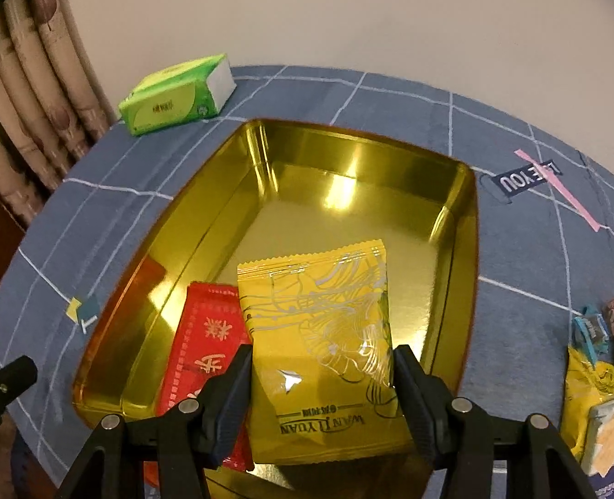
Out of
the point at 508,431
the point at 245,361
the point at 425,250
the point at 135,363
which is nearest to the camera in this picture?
the point at 508,431

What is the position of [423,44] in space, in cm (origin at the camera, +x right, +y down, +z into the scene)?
(15.0, -28.6, 28.5)

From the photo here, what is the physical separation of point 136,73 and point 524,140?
765 mm

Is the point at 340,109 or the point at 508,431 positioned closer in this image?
the point at 508,431

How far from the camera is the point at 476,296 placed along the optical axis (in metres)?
0.111

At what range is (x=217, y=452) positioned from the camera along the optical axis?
0.060 metres

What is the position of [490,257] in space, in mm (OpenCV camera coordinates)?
(135, 3, 178)

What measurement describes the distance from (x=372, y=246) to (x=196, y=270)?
4.88 inches

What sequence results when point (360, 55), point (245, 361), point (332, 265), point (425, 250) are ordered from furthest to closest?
point (360, 55), point (425, 250), point (332, 265), point (245, 361)

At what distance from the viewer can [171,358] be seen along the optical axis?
14.3cm

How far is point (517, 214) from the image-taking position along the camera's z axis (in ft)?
0.649

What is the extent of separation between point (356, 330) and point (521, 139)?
344mm

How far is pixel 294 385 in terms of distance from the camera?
9.6cm

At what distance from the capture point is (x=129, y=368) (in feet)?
0.471

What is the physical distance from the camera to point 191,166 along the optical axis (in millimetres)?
254

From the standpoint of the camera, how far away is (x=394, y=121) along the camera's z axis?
27.3cm

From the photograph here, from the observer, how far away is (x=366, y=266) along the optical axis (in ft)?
0.399

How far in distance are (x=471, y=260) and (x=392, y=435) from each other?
9.5 centimetres

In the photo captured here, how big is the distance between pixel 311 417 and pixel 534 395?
0.498ft

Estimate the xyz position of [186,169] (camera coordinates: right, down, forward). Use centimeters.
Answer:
(-11.9, -8.1, 25.3)

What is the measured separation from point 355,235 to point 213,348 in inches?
4.66

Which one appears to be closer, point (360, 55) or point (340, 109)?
point (340, 109)

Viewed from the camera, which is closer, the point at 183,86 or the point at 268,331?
the point at 268,331
